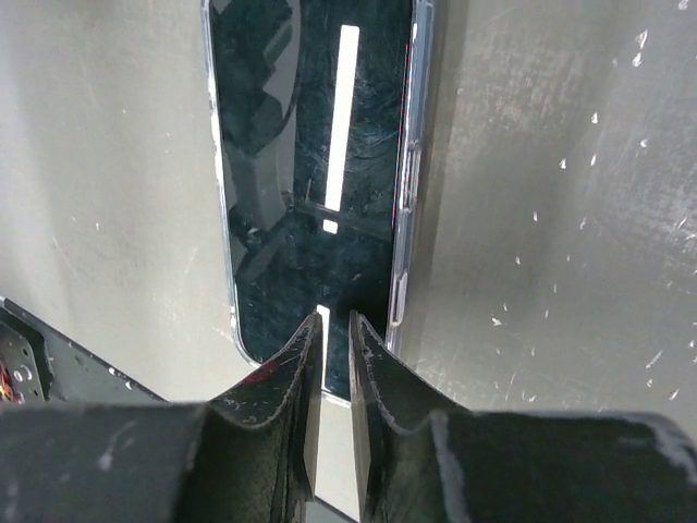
Q1. The phone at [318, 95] sideways from the fingers: how far?
A1. left by 0.5 centimeters

Q2. would 6 centimeters of forward travel leave the gripper short of the phone
a. No b. Yes
A2. a.

